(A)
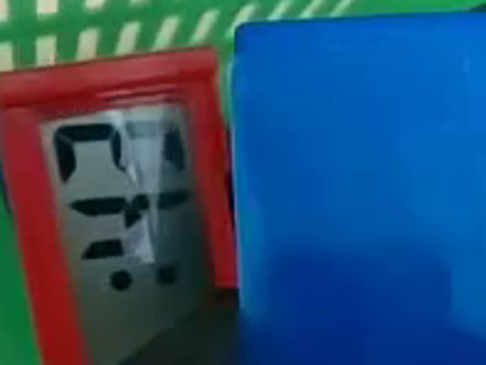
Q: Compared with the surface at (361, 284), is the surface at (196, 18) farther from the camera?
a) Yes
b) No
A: a)
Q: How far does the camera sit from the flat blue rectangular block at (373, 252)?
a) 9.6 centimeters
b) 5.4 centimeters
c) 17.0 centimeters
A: a)
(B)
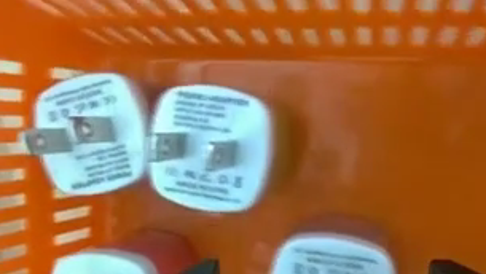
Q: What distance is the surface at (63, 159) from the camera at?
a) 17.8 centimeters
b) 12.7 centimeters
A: b)
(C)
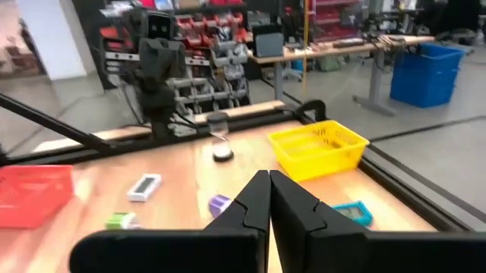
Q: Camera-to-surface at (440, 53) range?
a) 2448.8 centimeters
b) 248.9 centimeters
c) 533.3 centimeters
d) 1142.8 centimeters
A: b)
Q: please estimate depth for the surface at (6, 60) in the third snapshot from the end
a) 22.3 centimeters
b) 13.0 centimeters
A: b)
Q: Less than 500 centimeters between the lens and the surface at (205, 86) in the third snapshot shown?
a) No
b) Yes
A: b)
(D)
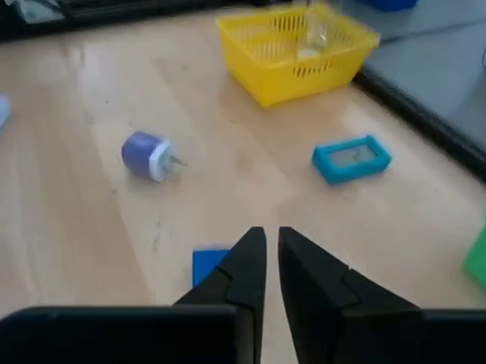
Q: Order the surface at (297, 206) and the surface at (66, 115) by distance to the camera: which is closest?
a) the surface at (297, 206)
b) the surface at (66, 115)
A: a)
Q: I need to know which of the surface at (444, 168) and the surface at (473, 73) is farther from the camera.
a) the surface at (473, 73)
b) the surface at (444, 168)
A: a)
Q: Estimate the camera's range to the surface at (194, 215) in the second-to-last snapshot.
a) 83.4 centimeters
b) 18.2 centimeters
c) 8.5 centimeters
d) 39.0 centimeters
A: d)
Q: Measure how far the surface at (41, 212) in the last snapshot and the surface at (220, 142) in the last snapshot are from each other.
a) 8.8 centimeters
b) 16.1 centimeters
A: b)
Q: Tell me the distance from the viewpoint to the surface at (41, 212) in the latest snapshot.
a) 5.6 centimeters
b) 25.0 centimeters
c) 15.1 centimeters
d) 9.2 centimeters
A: b)
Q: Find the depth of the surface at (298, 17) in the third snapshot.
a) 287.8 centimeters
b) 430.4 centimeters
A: a)
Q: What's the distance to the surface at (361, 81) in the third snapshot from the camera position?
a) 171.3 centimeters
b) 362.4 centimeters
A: b)
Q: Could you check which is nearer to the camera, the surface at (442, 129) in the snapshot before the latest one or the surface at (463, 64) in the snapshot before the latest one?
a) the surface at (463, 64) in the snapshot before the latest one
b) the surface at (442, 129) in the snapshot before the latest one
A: b)
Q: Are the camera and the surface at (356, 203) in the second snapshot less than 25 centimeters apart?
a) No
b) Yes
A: b)
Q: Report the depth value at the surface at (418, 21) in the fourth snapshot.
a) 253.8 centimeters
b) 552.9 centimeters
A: a)
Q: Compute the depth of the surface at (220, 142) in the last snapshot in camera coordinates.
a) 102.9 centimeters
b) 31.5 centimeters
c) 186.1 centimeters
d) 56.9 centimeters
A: b)
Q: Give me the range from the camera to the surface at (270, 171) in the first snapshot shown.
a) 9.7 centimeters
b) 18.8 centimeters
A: a)
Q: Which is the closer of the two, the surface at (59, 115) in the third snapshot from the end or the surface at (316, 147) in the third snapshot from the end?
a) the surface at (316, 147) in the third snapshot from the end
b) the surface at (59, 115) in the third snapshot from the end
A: b)
